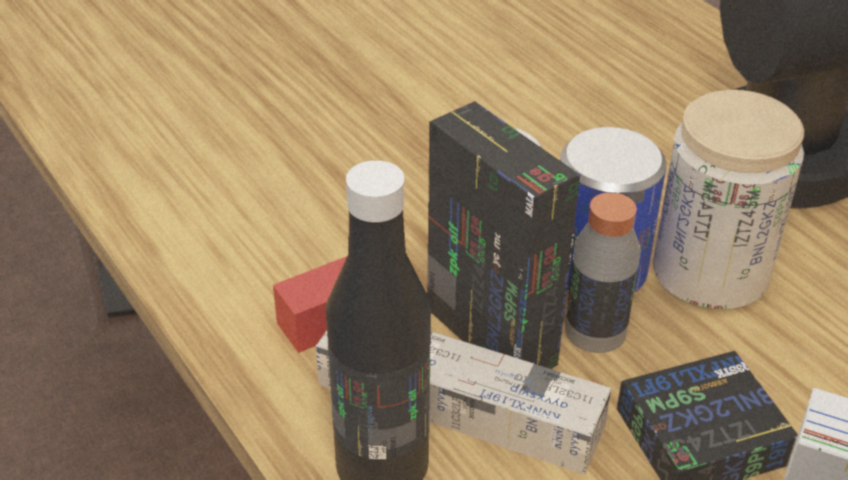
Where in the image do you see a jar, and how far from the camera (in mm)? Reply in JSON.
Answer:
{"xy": [727, 198], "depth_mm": 807}

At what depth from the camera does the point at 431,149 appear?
2.556 feet

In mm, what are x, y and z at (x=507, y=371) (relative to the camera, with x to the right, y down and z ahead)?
(54, 85, 779)

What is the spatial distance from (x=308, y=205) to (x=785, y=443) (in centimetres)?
41.7

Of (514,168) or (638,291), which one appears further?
(638,291)

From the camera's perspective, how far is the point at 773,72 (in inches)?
35.11

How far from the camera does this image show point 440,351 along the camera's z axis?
2.597ft

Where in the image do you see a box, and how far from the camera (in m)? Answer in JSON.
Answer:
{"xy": [498, 235], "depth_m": 0.756}

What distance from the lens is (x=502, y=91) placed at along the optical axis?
109.5 centimetres

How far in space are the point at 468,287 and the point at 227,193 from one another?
0.262m

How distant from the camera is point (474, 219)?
0.772 m

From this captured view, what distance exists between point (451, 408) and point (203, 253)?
0.257m

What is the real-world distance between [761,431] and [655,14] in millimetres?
565

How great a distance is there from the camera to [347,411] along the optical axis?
2.309 feet

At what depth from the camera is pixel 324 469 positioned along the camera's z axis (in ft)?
2.515

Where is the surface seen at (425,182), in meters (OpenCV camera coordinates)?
(0.001, -0.048, 0.992)

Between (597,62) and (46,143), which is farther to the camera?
(597,62)

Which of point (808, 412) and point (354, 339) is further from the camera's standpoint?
point (354, 339)

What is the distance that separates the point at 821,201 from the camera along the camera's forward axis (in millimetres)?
962
